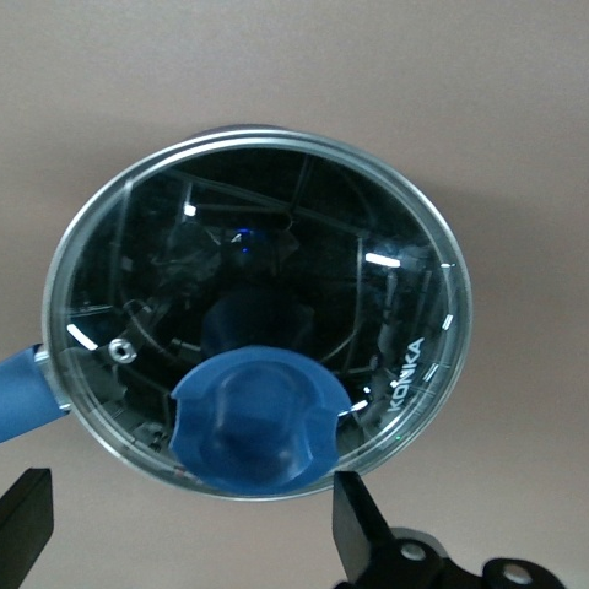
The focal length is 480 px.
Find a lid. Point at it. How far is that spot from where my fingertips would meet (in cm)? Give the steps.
Where the fingertips would meet: pixel (194, 479), depth ≈ 16.4 cm
Lid: pixel (247, 239), depth ≈ 19.8 cm
Ahead = object depth - fingertip depth = 19.8 - 16.4 = 3.4 cm
Right of the fingertips ≈ 2.0 cm
Down from the fingertips ≈ -8.7 cm
Distance = √(ahead² + right² + down²) = √(3.4² + 2.0² + (-8.7)²) = 9.6 cm
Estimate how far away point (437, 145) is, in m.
0.24
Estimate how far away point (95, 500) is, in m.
0.36
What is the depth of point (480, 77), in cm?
22.5
